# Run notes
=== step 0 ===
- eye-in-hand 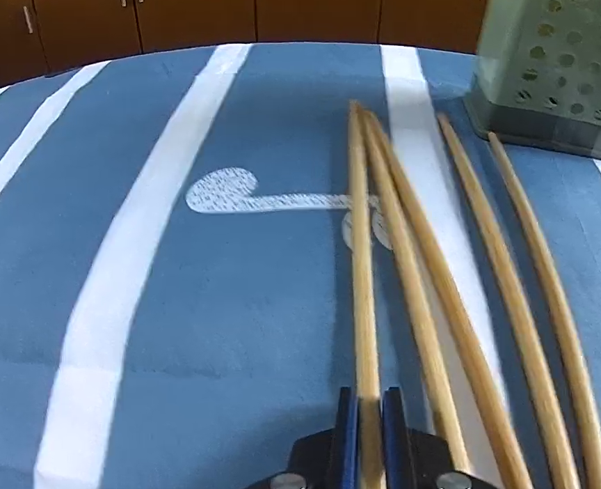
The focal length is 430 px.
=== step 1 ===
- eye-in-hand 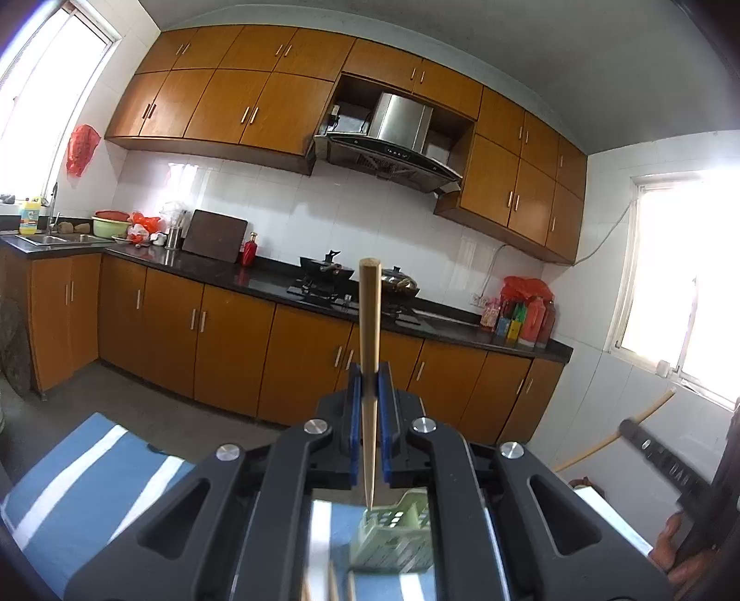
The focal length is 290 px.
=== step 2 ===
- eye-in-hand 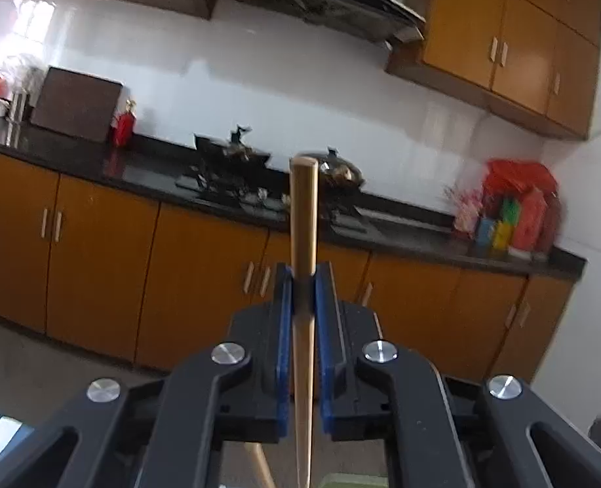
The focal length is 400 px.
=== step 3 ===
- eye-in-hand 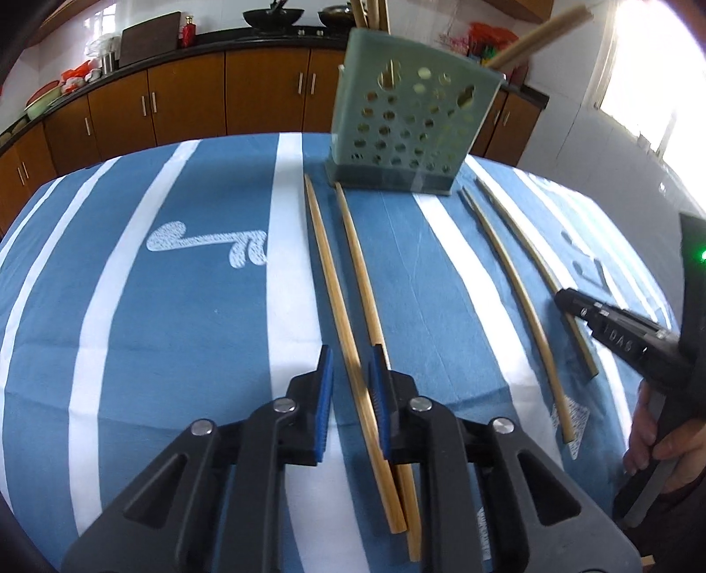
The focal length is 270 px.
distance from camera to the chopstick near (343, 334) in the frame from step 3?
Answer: Around 14.2 cm.
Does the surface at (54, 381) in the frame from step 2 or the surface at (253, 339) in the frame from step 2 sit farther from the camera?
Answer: It would be the surface at (54, 381) in the frame from step 2.
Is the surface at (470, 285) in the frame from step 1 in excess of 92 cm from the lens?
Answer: Yes.
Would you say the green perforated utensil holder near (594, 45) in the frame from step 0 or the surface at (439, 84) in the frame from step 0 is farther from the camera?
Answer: The surface at (439, 84) in the frame from step 0 is further.
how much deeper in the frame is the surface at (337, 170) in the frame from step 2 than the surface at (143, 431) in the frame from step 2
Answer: My estimate is 148.6 cm.
